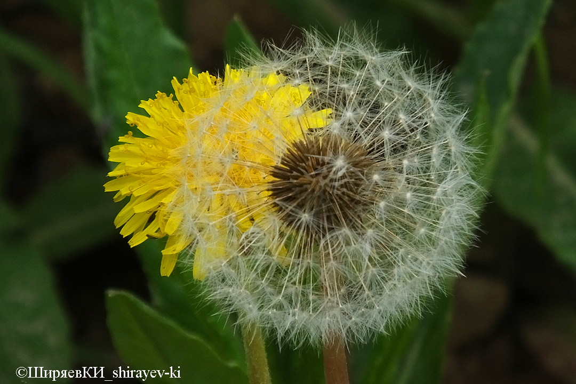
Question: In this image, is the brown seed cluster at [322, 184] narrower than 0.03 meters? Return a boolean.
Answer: True

